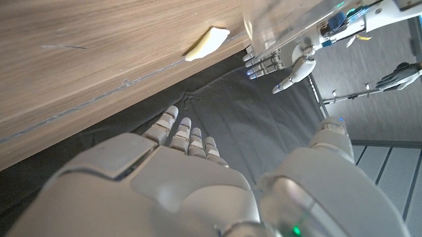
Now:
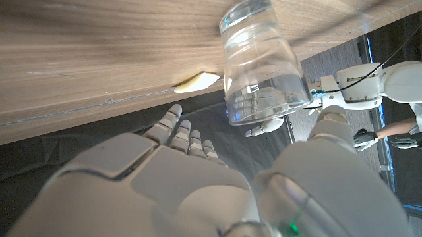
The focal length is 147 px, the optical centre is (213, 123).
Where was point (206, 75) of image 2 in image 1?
[215, 30]
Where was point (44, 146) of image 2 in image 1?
[83, 143]
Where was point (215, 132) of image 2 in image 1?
[233, 101]
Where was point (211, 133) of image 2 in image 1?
[229, 102]
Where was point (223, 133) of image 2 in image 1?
[242, 101]
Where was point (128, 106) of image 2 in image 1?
[144, 89]
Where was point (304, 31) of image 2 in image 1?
out of view
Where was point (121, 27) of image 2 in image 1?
out of view
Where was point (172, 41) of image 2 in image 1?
out of view
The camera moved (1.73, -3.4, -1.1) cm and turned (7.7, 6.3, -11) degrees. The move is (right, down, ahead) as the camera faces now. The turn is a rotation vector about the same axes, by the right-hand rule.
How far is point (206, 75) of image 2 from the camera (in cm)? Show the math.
In image 1: (215, 30)
Lens distortion: small, but non-square pixels can throw off triangulation
Depth by eye ≈ 35.4 cm
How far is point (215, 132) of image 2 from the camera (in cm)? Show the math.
In image 1: (233, 101)
Lens distortion: small
Without the rotation = (233, 101) rotated by (-7.7, -6.3, 11) degrees = (219, 124)
Parallax in y = 124 − 132 = -8 px, too small to triangulate
Depth by eye ≈ 76.0 cm
